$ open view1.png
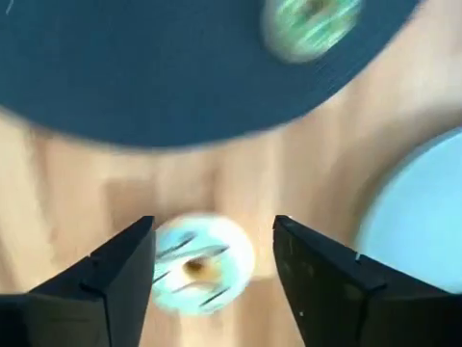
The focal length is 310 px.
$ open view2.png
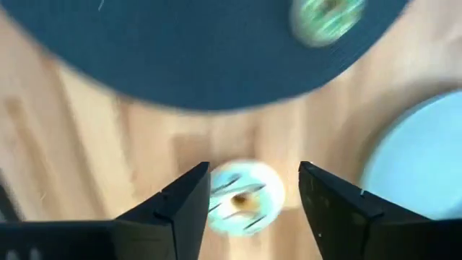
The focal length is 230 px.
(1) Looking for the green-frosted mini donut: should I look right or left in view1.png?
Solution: right
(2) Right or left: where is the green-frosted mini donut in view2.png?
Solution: right
